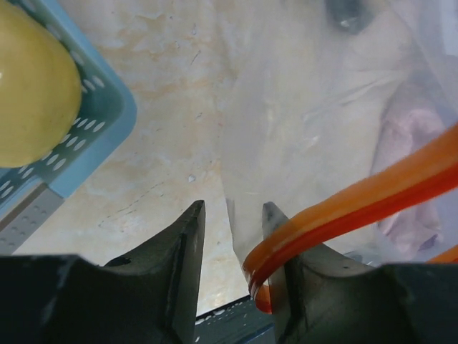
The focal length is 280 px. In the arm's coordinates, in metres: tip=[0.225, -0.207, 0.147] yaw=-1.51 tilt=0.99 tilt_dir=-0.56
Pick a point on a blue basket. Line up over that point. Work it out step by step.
Blue basket: at (107, 118)
Going straight down, the gripper lands at: (135, 180)
Gap right in the image ≈ -0.044 m
Gap up in the image ≈ 0.049 m
Image right, in the arm's axes = (cos(yaw), sin(yaw)) = (cos(-1.51), sin(-1.51)) = (0.061, -0.998)
Image up, in the arm's axes = (-sin(yaw), cos(yaw)) = (0.998, 0.061)
Move = gap right × image right + gap up × image up = -0.044 × (0.061, -0.998) + 0.049 × (0.998, 0.061) = (0.046, 0.047) m
New position = tip + move = (0.225, -0.207) + (0.046, 0.047) = (0.271, -0.160) m
Length of the move = √(0.046² + 0.047²) = 0.066 m
Lined up already (within 0.02 m)? 0.066 ≥ 0.02, so no
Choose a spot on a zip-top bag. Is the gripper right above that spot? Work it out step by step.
Zip-top bag: at (308, 122)
Going straight down, the gripper lands at: (135, 180)
Gap right in the image ≈ 0.262 m
Gap up in the image ≈ 0.060 m
Image right, in the arm's axes = (cos(yaw), sin(yaw)) = (cos(-1.51), sin(-1.51)) = (0.061, -0.998)
Image up, in the arm's axes = (-sin(yaw), cos(yaw)) = (0.998, 0.061)
Move = gap right × image right + gap up × image up = 0.262 × (0.061, -0.998) + 0.060 × (0.998, 0.061) = (0.076, -0.258) m
New position = tip + move = (0.225, -0.207) + (0.076, -0.258) = (0.301, -0.465) m
Length of the move = √(0.076² + (-0.258)²) = 0.269 m
Lined up (within 0.02 m)? 0.269 ≥ 0.02, so no
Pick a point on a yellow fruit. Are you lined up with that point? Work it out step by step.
Yellow fruit: at (33, 100)
Going straight down, the gripper lands at: (135, 180)
Gap right in the image ≈ -0.082 m
Gap up in the image ≈ 0.053 m
Image right, in the arm's axes = (cos(yaw), sin(yaw)) = (cos(-1.51), sin(-1.51)) = (0.061, -0.998)
Image up, in the arm's axes = (-sin(yaw), cos(yaw)) = (0.998, 0.061)
Move = gap right × image right + gap up × image up = -0.082 × (0.061, -0.998) + 0.053 × (0.998, 0.061) = (0.048, 0.085) m
New position = tip + move = (0.225, -0.207) + (0.048, 0.085) = (0.273, -0.122) m
Length of the move = √(0.048² + 0.085²) = 0.098 m
Lined up (within 0.02 m)? 0.098 ≥ 0.02, so no
